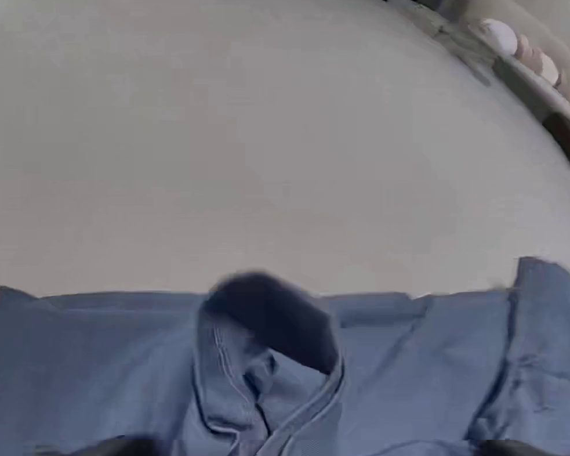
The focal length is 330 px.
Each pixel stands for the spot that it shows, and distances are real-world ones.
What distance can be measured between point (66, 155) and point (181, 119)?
8.9 cm

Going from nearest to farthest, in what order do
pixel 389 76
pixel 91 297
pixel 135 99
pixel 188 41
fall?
pixel 91 297 < pixel 135 99 < pixel 188 41 < pixel 389 76

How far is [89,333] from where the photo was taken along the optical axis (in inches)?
4.84

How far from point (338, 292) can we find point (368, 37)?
54.9cm

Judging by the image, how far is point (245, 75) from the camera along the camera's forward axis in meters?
0.31

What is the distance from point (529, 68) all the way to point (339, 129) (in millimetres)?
2888

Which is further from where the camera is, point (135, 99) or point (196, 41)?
point (196, 41)

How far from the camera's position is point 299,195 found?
22.3cm

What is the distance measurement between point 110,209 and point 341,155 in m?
0.18

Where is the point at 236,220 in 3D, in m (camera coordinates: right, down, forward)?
(-0.029, -0.005, 0.197)

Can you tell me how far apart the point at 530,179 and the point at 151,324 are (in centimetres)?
52.9

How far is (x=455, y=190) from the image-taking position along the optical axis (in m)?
0.30

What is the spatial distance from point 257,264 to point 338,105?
21.3 cm

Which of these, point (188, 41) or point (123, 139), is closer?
point (123, 139)

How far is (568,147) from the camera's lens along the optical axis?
1.28 metres

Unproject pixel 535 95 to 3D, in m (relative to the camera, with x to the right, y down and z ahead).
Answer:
(1.447, -0.884, 1.520)

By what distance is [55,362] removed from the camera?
0.11m

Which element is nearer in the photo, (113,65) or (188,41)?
(113,65)

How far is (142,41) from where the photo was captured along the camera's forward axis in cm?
31.9

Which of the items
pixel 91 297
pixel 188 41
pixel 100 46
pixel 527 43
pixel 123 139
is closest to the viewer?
pixel 91 297

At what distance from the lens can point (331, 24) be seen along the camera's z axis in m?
0.53

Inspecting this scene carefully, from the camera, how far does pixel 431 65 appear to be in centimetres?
57.9

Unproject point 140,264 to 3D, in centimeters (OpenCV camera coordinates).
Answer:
(-7.6, 1.7, 16.3)
